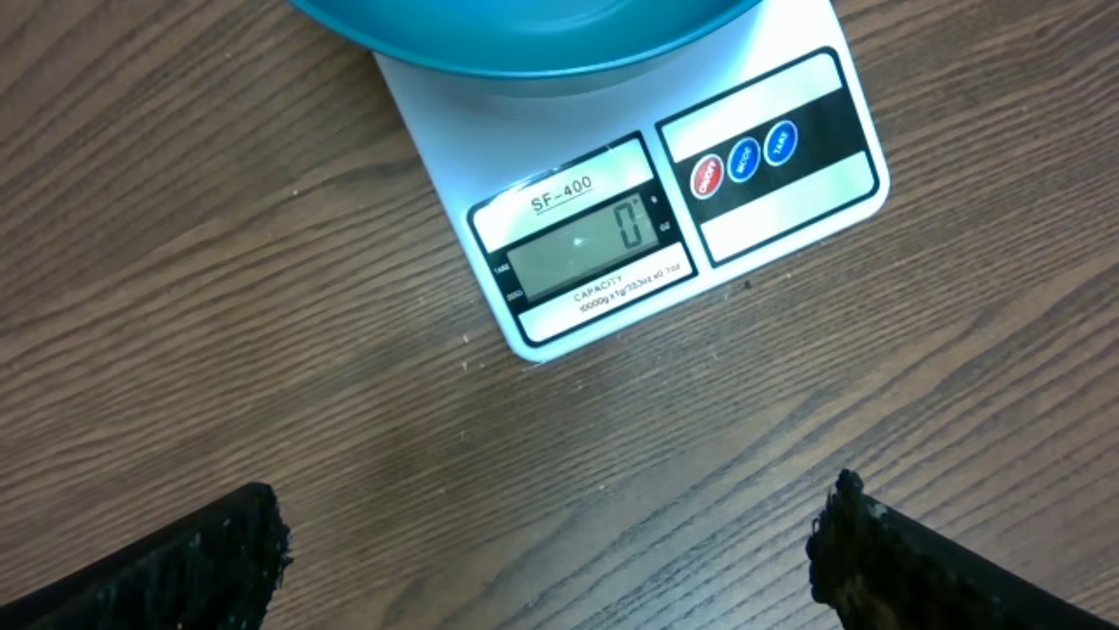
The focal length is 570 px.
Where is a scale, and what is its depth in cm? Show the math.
Location: (626, 191)
Edge pixels: (448, 214), (845, 41)
Span in pixels = √((845 − 448)² + (214 − 41)²) = 433 px
True span ≈ 15.2 cm
Distance = focal length × true span ÷ span in pixels = 570 × 15.2 ÷ 433 = 20.0 cm
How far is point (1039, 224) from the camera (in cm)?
22.1
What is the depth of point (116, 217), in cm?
22.2
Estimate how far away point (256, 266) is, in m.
0.223
